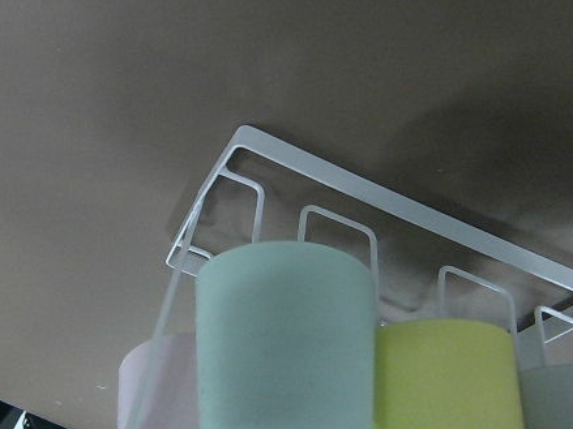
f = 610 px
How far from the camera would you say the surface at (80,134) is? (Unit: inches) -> 13.0 inches
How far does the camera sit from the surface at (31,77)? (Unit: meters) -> 0.302 meters
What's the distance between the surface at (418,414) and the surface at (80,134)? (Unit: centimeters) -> 22.3 centimeters
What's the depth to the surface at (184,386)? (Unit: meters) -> 0.308 meters
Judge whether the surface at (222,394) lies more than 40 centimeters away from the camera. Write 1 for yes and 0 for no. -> 0
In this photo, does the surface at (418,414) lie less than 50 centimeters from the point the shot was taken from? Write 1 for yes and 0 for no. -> 1
